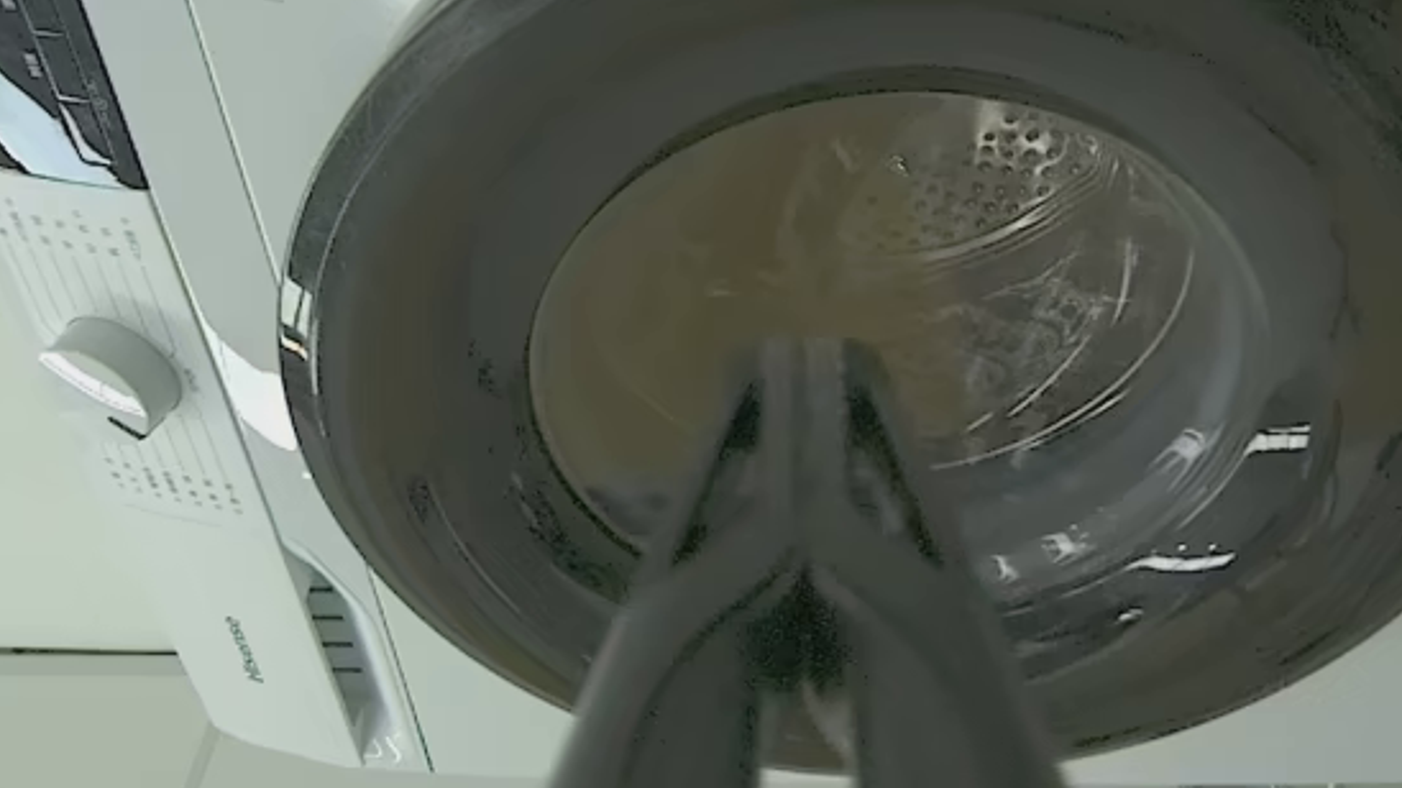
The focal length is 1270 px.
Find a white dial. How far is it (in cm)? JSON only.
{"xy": [95, 359], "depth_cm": 53.2}
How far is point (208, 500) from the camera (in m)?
0.584
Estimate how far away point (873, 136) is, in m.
0.512
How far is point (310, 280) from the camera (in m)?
0.456
